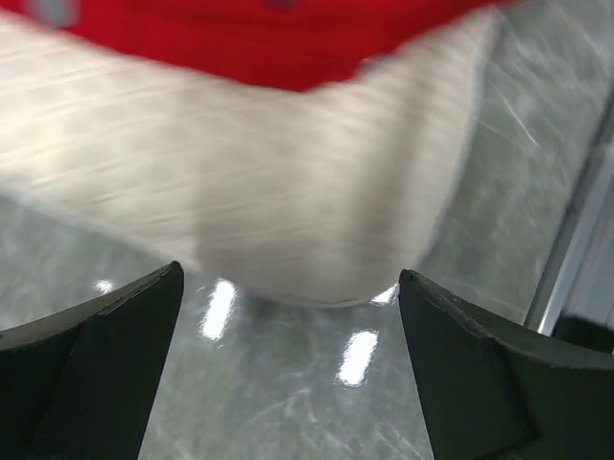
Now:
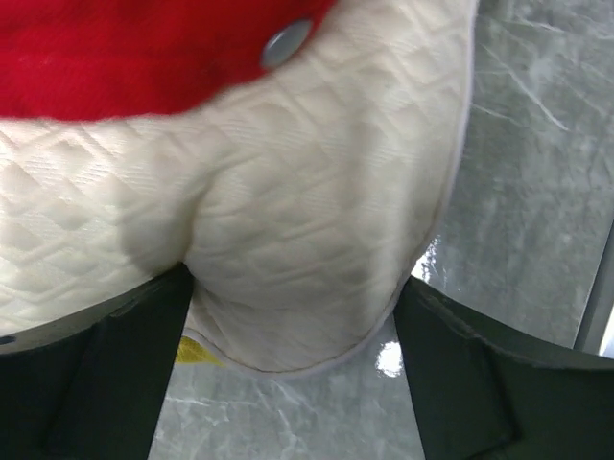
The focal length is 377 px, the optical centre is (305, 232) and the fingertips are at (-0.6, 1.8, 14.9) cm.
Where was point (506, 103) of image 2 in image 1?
[501, 123]
